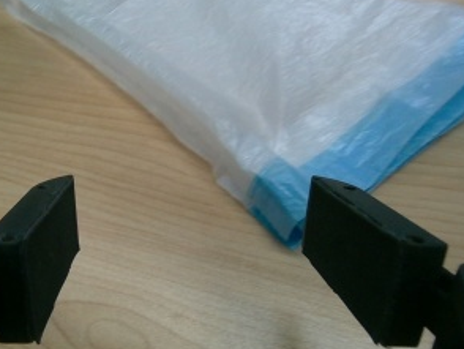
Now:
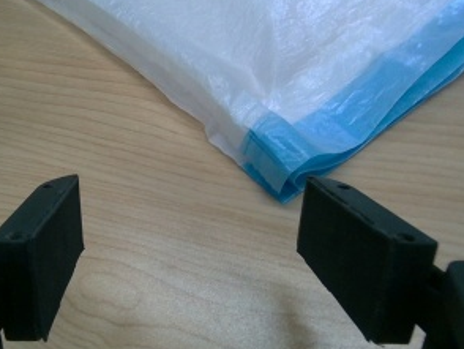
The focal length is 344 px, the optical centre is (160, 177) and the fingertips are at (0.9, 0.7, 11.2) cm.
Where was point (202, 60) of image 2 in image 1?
[210, 103]
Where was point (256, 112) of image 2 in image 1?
[262, 158]
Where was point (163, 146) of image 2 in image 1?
[171, 187]
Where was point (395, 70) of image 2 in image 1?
[402, 110]
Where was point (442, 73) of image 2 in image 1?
[451, 114]
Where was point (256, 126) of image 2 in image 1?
[263, 172]
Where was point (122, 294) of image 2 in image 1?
[130, 343]
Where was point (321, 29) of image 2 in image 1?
[327, 66]
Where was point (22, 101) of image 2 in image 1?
[34, 139]
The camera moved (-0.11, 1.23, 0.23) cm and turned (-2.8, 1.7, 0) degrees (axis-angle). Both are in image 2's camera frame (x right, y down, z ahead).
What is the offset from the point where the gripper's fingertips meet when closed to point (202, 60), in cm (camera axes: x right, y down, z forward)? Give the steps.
In image 1: (210, 103)
Lens distortion: small
Corrected for the turn = (210, 103) rotated by (2.8, -1.7, 0) degrees = (200, 86)
Shift in y = 86 − 60 = 26 px
Pixels from centre = 86 − 177 = -91 px
Depth = (focal length × move down − pixels from centre × move ahead) ÷ shift = (344 × 1.23 − (-91) × 0.23) ÷ 26 = (423.12 − (-20.93)) ÷ 26 = 444.05 ÷ 26 = 17.1 cm
Right of the camera = (x − centre x) × depth ÷ focal length = (202 − 160) × 17.1 ÷ 344 = 2.1 cm
Down from the camera = (y − centre y) × depth ÷ focal length = (60 − 177) × 17.1 ÷ 344 = -5.8 cm
From the fingertips = (right, down, depth) − fingertips = (2.1, -5.8, 17.1) − (0.9, 0.7, 11.2) = (1.2, -6.5, 5.9) cm
Between the fingers? no
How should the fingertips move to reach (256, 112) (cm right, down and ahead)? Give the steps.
In image 1: (262, 158)
Lens distortion: small
Corrected for the turn = (262, 158) rotated by (2.8, -1.7, 0) degrees = (251, 141)
Shift in y = 141 − 112 = 29 px
Pixels from centre = 141 − 177 = -36 px
Depth = (focal length × move down − pixels from centre × move ahead) ÷ shift = (344 × 1.23 − (-36) × 0.23) ÷ 29 = (423.12 − (-8.28)) ÷ 29 = 431.4 ÷ 29 = 14.9 cm
Right of the camera = (x − centre x) × depth ÷ focal length = (256 − 160) × 14.9 ÷ 344 = 4.2 cm
Down from the camera = (y − centre y) × depth ÷ focal length = (112 − 177) × 14.9 ÷ 344 = -2.8 cm
From the fingertips = (right, down, depth) − fingertips = (4.2, -2.8, 14.9) − (0.9, 0.7, 11.2) = (3.3, -3.5, 3.7) cm
Between the fingers? no
